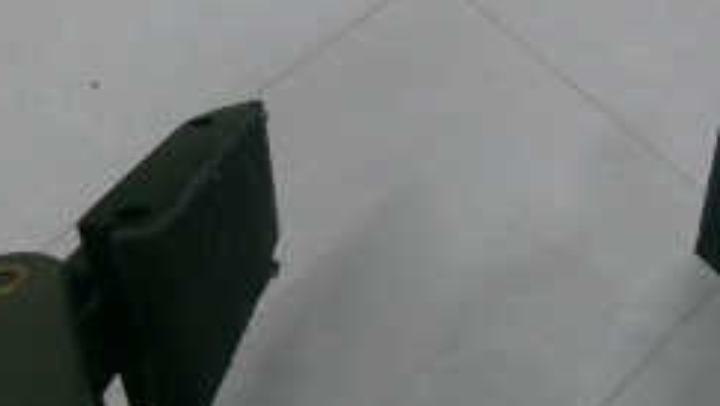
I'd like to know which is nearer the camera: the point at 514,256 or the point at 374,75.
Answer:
The point at 514,256.
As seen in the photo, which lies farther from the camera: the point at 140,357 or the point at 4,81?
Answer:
The point at 4,81.
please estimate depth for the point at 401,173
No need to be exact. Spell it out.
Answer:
Thirteen centimetres.
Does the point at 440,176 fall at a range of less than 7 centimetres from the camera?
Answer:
No.
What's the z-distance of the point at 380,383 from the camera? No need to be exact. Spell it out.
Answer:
Eleven centimetres.
